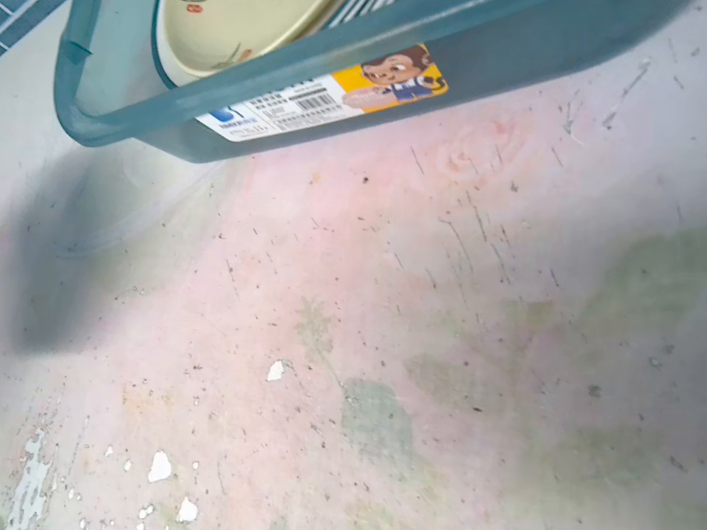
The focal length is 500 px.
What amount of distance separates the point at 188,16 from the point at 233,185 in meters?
0.100

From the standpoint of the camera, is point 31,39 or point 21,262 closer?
point 21,262

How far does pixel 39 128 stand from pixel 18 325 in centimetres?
21.1

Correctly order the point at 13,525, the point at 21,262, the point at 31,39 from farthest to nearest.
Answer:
the point at 31,39 → the point at 21,262 → the point at 13,525

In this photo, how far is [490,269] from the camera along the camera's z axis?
0.237 m

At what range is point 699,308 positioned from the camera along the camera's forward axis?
20.0 cm

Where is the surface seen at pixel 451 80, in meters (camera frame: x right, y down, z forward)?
(0.039, -0.073, 0.248)

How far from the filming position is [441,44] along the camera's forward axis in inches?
8.58

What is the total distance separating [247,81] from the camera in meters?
0.221

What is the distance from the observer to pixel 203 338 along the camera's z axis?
11.87 inches

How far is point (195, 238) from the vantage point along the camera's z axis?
334mm

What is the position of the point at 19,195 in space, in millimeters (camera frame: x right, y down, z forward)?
(-350, -70, 484)

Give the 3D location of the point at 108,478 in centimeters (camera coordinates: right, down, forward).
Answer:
(-16.6, 13.4, 30.1)

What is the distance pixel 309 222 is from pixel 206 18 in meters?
0.140

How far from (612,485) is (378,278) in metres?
0.125

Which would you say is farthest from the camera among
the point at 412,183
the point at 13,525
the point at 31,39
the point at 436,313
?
the point at 31,39

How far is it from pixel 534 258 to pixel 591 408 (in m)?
0.060

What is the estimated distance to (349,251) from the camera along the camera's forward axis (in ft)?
0.898

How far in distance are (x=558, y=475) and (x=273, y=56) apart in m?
0.189

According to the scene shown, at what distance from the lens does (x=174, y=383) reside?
0.301m

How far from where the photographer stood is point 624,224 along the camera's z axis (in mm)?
220

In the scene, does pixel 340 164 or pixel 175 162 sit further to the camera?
pixel 175 162

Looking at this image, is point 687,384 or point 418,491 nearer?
point 687,384
